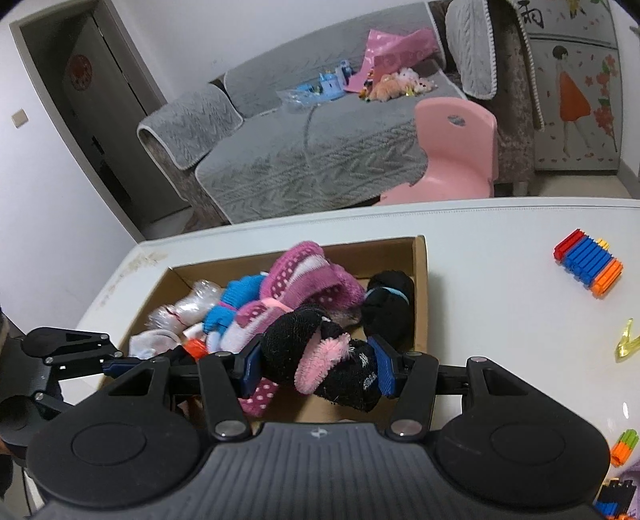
Input: Pixel column 448, row 65 and pixel column 101, row 192: which of them is farther from the lens?
Output: pixel column 101, row 192
Input: Now determine: pixel column 378, row 59 or pixel column 84, row 371, which is farther from the camera?
Output: pixel column 378, row 59
Input: What's the camera depth reading for pixel column 446, row 312, in inches?
Output: 9.0 inches
Input: If I'm looking through this camera, how far away is pixel column 97, row 92, in inches?
Output: 57.1 inches
Input: How far does the camera sit from pixel column 307, row 111, in inches?
Output: 44.5 inches
